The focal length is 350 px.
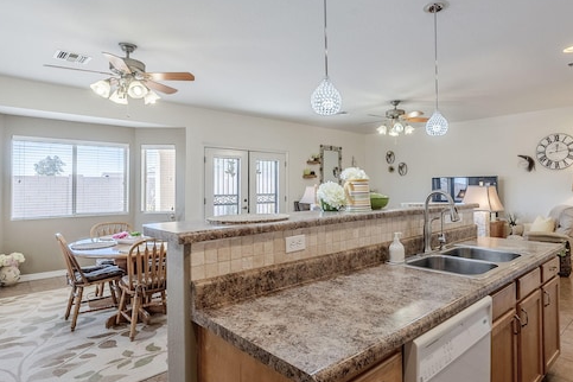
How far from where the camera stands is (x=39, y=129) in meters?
5.54

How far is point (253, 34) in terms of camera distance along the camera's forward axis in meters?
3.15

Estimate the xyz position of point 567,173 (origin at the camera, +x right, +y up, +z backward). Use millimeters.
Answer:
(4758, 289, -5544)

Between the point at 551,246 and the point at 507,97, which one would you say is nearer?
the point at 551,246

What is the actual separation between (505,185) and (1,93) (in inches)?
305

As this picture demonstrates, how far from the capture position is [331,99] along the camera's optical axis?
2.54 meters

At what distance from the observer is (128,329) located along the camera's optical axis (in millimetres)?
3522

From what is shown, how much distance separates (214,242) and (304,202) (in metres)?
4.71

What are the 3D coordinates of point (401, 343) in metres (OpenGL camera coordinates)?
(0.35, -0.46, -1.03)

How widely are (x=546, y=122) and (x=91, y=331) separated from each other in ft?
23.5

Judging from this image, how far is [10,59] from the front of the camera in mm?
3911

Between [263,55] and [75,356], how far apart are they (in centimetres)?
313

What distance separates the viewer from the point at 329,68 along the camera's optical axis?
3.90 meters

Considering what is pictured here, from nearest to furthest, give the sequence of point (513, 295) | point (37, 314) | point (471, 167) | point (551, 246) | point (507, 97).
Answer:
point (513, 295) < point (551, 246) < point (37, 314) < point (507, 97) < point (471, 167)

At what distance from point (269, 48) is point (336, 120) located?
3.80 metres

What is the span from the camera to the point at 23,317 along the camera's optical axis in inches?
154

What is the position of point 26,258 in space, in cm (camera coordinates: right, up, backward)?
(-376, -98, -552)

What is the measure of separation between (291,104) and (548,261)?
14.2 ft

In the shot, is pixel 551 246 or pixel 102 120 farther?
pixel 102 120

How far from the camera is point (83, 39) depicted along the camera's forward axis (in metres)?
3.32

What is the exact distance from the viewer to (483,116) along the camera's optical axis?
6369mm

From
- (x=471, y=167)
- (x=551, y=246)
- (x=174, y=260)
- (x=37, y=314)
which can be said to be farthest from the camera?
(x=471, y=167)

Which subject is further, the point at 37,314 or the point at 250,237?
the point at 37,314
